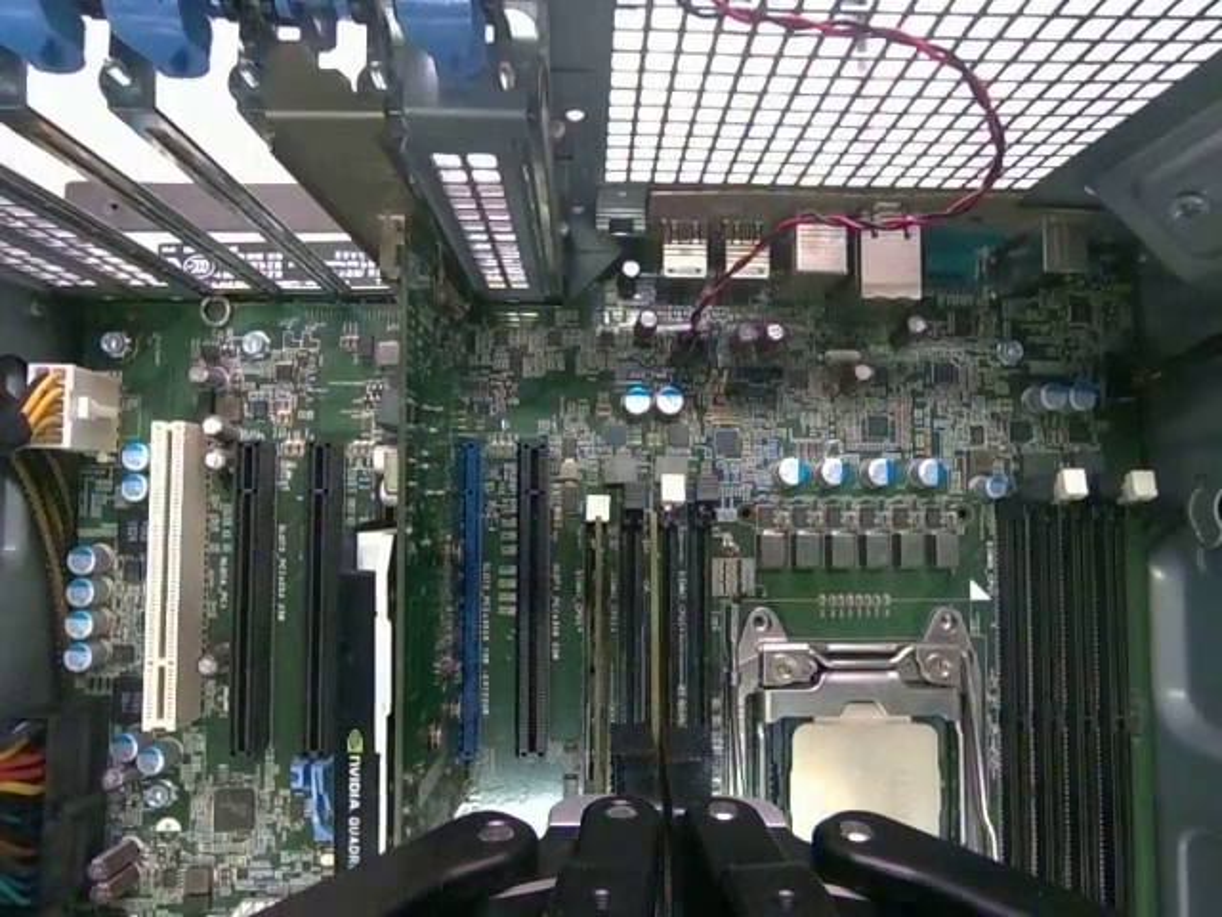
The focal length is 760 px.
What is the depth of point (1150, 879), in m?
0.22
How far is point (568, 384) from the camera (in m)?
0.23
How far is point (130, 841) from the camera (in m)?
0.22
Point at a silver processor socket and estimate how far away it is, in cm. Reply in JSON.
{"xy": [862, 734], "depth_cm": 21.7}
